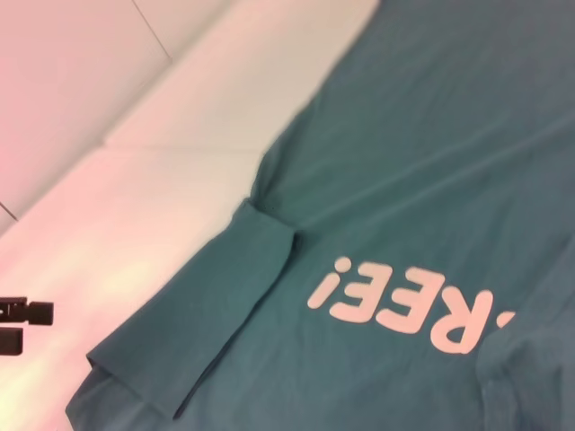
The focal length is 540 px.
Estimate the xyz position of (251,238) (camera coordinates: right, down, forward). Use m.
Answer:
(-0.040, 0.021, 0.519)

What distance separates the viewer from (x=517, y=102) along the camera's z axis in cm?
49.0

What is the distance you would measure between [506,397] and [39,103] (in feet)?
2.551

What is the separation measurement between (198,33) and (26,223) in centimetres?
46.8

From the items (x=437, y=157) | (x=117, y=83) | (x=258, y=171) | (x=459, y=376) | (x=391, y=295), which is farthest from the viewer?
(x=117, y=83)

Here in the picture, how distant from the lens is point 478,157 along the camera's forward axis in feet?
1.519

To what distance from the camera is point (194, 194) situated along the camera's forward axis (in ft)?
2.109

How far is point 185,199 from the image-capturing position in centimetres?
64.3

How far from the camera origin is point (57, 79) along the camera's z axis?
2.780ft

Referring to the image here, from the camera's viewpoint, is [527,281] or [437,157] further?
[437,157]

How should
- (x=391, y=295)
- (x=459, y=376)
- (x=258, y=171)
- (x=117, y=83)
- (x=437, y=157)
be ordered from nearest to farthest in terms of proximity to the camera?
1. (x=459, y=376)
2. (x=391, y=295)
3. (x=437, y=157)
4. (x=258, y=171)
5. (x=117, y=83)

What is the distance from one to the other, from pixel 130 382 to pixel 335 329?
0.599 feet

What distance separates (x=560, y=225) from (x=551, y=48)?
9.20 inches

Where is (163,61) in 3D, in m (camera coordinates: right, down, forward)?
(-0.232, -0.277, 0.977)

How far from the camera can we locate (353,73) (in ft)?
2.201

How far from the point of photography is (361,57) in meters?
0.691

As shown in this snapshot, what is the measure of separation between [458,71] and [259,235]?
271 mm

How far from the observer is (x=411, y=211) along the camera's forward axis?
0.454 metres

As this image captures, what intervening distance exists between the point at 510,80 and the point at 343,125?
0.172 metres

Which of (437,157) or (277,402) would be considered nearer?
(277,402)

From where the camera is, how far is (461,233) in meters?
0.413

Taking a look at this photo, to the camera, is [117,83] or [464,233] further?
[117,83]

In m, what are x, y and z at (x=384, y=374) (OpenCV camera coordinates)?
(0.059, 0.103, 0.356)
